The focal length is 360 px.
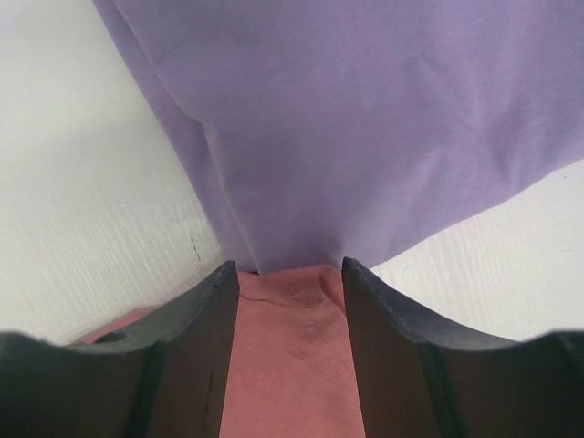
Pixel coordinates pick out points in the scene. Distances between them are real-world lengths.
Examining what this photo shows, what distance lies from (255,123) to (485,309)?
173 millimetres

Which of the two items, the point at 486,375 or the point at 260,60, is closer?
the point at 486,375

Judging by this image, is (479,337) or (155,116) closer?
(479,337)

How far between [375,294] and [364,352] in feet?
0.060

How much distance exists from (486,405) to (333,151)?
13.9 centimetres

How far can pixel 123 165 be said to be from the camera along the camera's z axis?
18.5cm

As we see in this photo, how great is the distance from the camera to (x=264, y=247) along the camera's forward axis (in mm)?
180

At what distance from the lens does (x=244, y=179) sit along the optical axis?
0.556 ft

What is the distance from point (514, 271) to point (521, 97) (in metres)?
0.098

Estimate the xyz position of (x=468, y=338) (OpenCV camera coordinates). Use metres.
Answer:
(0.034, 0.022, 0.066)

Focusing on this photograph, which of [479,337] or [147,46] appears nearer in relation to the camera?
[479,337]

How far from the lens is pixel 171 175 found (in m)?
0.187

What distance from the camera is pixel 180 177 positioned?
18.8 centimetres

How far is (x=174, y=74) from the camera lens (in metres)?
0.162

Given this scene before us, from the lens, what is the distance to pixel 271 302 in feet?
0.637

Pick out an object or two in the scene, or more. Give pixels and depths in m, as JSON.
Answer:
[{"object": "folded lavender t-shirt", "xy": [365, 119], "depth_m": 0.168}]

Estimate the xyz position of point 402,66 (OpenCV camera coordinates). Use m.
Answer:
(0.052, -0.075, 0.164)

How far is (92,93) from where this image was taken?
179mm
